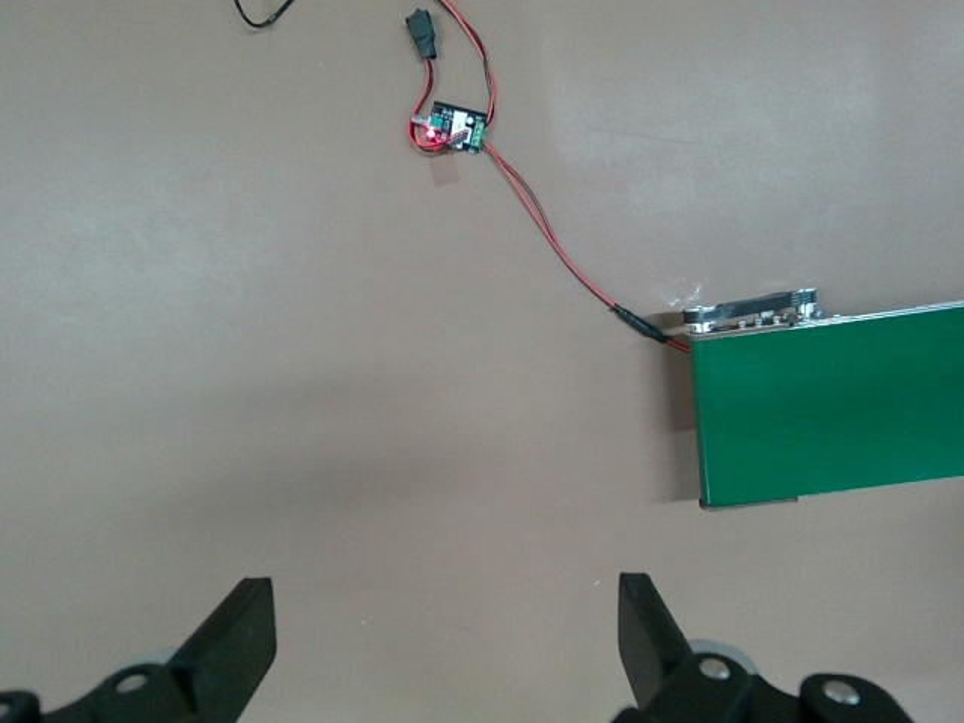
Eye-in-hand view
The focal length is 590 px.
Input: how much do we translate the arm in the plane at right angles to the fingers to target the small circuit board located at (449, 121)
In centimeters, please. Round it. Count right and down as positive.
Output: -2, -25
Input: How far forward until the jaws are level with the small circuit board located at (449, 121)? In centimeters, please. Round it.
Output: 37
